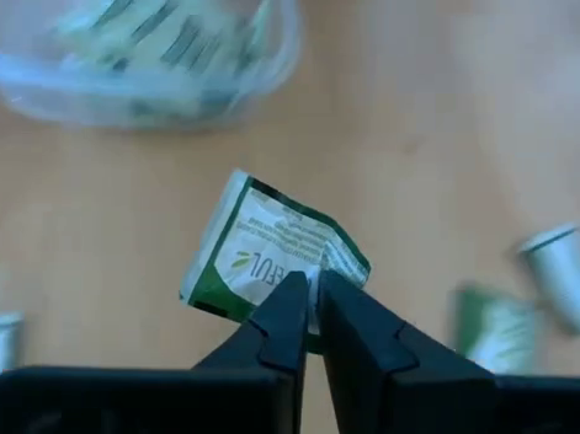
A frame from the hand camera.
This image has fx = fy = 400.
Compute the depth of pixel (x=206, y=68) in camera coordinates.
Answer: 0.180 meters
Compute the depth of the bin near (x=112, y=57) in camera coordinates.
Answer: 0.177 meters
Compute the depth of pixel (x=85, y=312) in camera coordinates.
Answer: 0.160 meters
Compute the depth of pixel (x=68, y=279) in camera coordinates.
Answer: 0.164 meters
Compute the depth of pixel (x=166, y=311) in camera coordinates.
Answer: 0.168 meters
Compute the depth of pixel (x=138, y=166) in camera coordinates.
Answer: 0.191 meters
